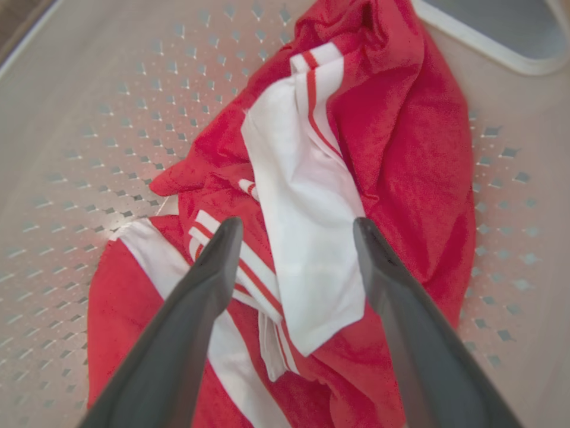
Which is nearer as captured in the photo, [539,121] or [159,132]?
[539,121]

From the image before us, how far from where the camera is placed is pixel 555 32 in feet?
0.26

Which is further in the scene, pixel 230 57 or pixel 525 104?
pixel 230 57

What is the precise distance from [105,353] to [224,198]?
0.11 metres

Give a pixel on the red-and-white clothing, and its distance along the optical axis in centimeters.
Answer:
(402, 148), 14.2 centimeters

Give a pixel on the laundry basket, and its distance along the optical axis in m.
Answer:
(76, 119), 0.141 m

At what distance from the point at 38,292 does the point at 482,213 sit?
0.25m

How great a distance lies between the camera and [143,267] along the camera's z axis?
180 millimetres

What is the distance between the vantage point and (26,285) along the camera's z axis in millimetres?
165

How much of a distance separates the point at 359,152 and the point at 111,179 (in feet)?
0.49

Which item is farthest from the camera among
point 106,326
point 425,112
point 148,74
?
point 106,326

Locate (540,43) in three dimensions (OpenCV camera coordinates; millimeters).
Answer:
(85, -57, 85)

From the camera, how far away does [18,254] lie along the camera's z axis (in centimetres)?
15.3

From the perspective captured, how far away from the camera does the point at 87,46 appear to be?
0.12m

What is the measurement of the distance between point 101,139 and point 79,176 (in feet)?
0.08

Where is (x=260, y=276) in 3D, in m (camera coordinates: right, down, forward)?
(-0.012, 0.032, 0.152)

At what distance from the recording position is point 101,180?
0.18m

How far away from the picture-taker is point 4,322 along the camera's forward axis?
0.16 meters

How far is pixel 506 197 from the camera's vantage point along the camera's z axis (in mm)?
127
